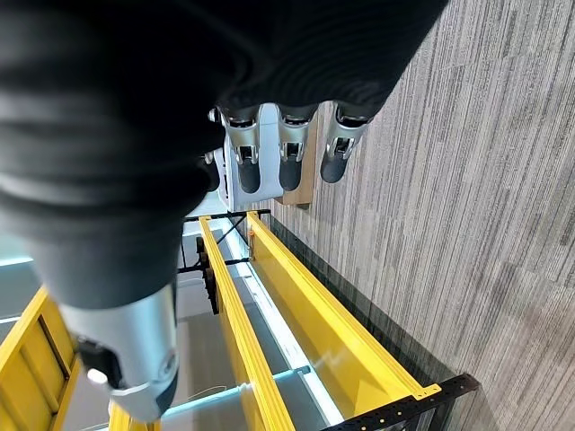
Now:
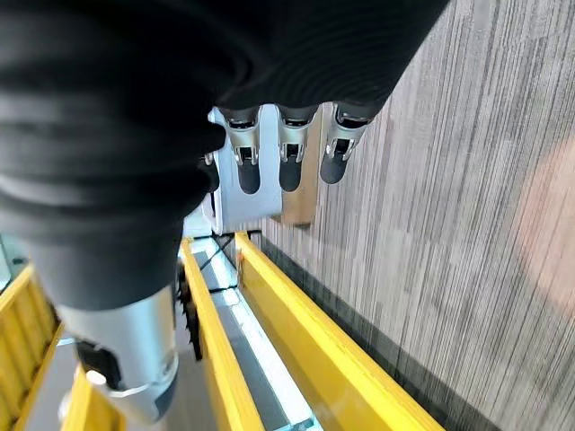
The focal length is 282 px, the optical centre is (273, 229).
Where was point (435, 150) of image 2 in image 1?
[394, 148]
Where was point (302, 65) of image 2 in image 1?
on the gripper
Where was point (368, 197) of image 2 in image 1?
[351, 183]
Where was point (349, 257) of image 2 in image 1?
[337, 232]
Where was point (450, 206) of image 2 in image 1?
[403, 191]
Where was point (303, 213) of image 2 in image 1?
[302, 195]
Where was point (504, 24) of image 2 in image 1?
[438, 57]
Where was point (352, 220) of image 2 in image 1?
[340, 201]
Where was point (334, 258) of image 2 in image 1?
[327, 233]
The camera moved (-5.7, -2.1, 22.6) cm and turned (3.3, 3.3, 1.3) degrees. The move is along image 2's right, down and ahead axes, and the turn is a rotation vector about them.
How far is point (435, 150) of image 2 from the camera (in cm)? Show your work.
In image 1: (394, 148)
Lens distortion: small
With the camera's turn undone = (394, 148) rotated by (-3.3, -3.3, -1.3) degrees = (372, 164)
Disparity in x = 372 - 435 = -63 px
Pixels from centre = 372 - 273 = 99 px
Depth = (focal length * move right - pixels from centre * move ahead) / disparity = (282 * (-5.7) - 99 * 22.6) / (-63) = (-1607.4 - 2237.4) / (-63) = -3844.8 / (-63) = 61.0 cm
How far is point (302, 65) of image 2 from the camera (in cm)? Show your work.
In image 1: it moves with the camera, so can't triangulate
Estimated depth ≈ 7.2 cm
